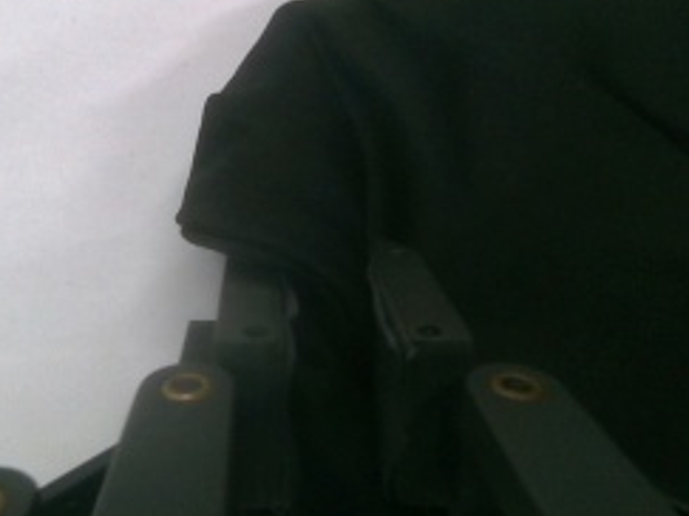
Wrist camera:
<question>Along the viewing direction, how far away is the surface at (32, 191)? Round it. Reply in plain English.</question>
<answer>The surface at (32, 191) has a depth from the camera of 0.11 m.</answer>
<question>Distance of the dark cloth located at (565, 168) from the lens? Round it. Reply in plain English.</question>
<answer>The distance between the camera and the dark cloth located at (565, 168) comes out to 0.11 m.</answer>
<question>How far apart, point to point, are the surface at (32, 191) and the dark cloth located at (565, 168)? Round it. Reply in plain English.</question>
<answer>As the crow flies, the surface at (32, 191) to the dark cloth located at (565, 168) is 0.09 m.</answer>
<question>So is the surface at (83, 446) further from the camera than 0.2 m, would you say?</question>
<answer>No.</answer>
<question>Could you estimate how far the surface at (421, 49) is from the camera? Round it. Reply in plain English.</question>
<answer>The surface at (421, 49) lies at roughly 0.11 m from the camera.</answer>
